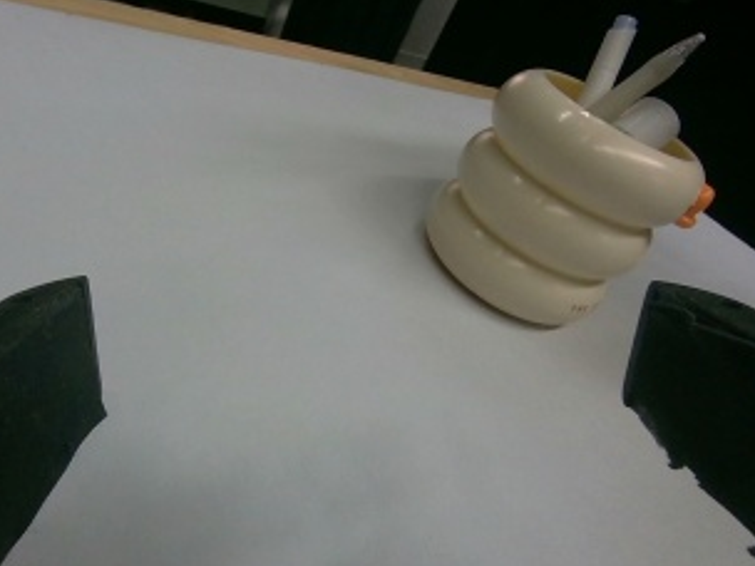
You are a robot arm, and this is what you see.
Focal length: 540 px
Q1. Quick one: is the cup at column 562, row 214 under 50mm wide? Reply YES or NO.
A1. NO

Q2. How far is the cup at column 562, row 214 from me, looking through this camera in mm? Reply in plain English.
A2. 237mm or so.

